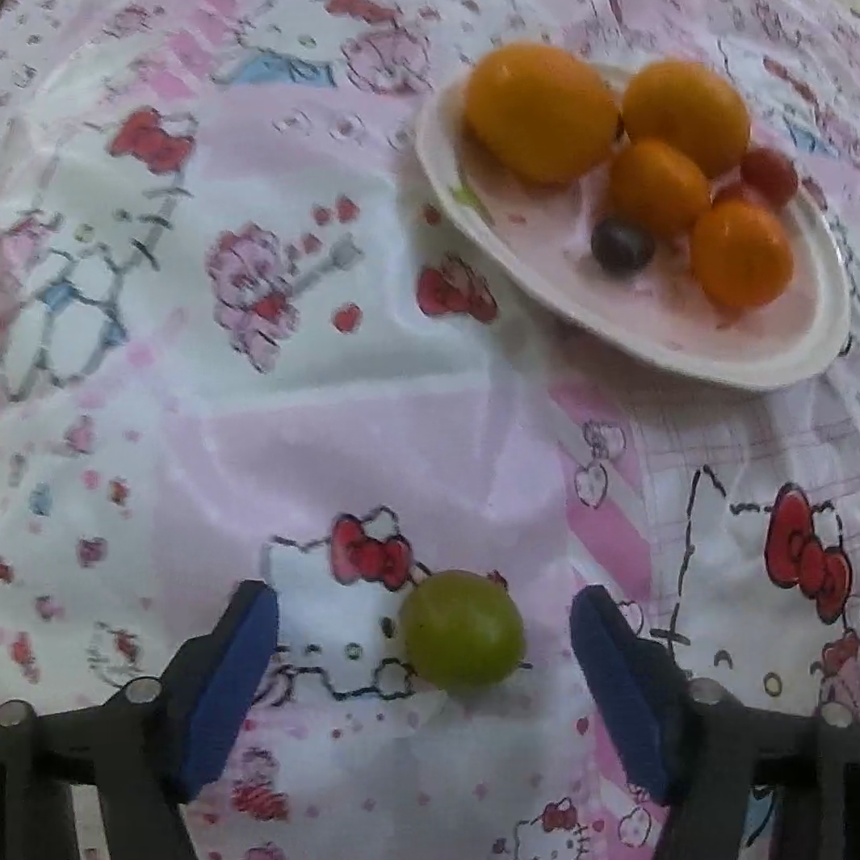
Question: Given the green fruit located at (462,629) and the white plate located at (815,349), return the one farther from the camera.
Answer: the white plate

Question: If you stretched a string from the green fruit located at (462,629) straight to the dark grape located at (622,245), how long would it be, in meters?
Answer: 0.144 meters

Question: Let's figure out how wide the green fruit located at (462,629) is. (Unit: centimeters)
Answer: 3.0 centimeters

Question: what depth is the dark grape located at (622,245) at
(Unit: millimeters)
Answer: 161 millimeters

